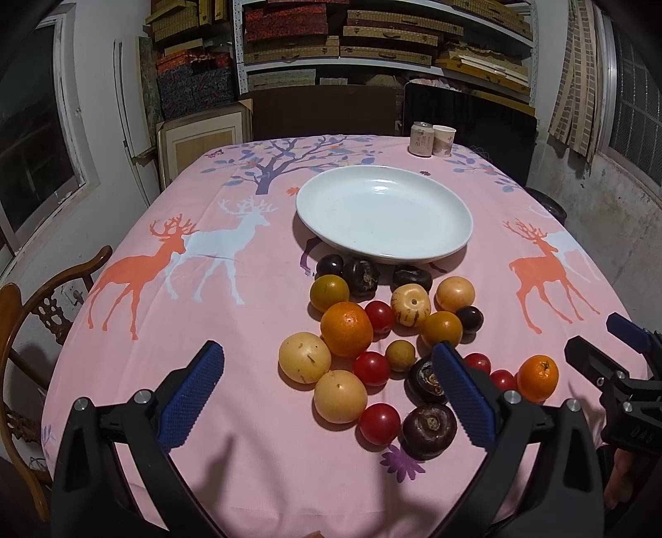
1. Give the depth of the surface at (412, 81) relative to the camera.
1114 mm
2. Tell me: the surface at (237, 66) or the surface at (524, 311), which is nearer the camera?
The surface at (524, 311)
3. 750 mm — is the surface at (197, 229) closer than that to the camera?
Yes
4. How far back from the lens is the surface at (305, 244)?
330 mm
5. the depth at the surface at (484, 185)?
483 mm
